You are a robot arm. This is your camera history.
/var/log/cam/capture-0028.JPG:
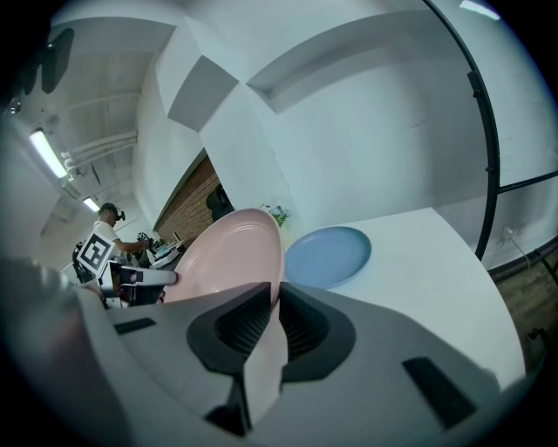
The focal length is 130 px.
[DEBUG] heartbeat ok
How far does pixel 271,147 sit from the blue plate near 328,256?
roughly 45.0 cm
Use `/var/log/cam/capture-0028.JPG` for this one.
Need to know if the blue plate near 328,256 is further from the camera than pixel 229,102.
no
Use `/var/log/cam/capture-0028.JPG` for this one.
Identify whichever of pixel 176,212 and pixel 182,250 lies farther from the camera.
pixel 176,212
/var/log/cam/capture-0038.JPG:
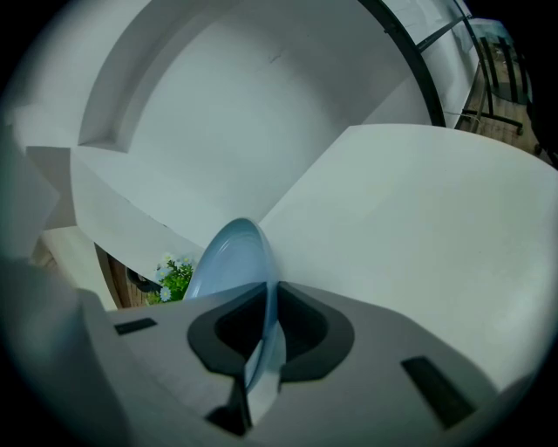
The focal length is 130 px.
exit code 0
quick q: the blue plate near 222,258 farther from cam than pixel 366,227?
yes
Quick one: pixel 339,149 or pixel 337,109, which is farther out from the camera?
pixel 337,109
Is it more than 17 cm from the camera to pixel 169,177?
yes
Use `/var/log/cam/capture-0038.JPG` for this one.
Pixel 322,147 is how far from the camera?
roughly 43.1 cm
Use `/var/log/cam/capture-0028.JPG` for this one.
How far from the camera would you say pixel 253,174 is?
roughly 59.3 cm
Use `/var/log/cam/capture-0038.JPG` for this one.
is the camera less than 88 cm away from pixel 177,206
yes
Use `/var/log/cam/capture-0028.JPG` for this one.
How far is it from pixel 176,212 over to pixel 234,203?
roughly 173.1 cm
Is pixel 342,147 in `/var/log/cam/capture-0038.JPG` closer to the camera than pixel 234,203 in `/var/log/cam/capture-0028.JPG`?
yes
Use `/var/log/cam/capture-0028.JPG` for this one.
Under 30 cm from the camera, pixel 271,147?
no
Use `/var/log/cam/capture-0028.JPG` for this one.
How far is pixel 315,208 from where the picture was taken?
roughly 70.8 cm
